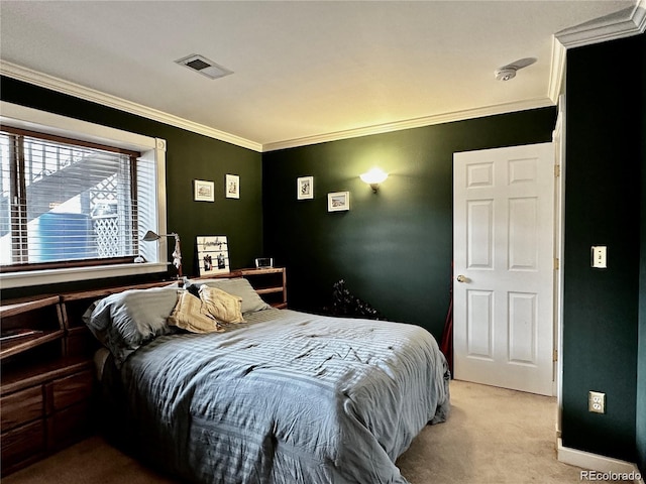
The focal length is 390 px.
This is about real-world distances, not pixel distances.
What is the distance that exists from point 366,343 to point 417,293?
161 centimetres

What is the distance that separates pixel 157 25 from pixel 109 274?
192 cm

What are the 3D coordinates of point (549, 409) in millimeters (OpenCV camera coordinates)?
(1679, 1246, 2861)

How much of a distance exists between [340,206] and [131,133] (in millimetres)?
2106

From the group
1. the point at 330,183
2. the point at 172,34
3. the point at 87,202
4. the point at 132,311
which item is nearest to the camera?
the point at 172,34

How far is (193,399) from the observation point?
196 cm

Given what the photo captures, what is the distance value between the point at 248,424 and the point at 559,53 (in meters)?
2.67

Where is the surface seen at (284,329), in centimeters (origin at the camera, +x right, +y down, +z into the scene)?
(-27, 61, 269)

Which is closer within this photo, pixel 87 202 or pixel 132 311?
pixel 132 311

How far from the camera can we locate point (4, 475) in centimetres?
206

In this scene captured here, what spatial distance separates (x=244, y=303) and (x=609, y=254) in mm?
2533

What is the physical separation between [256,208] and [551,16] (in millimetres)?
3401

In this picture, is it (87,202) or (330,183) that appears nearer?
(87,202)

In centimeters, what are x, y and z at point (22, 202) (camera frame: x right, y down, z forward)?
(-208, -28, 267)

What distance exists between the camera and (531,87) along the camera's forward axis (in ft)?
9.57

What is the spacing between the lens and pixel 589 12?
192 centimetres

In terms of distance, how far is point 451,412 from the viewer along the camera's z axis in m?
2.81

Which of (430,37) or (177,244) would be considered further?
(177,244)

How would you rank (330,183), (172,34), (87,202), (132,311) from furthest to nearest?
(330,183) > (87,202) > (132,311) > (172,34)

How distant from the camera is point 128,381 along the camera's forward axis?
227 centimetres

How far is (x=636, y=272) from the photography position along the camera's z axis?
2014mm

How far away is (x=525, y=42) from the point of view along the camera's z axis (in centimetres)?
223

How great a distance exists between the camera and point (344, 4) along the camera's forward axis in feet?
6.03
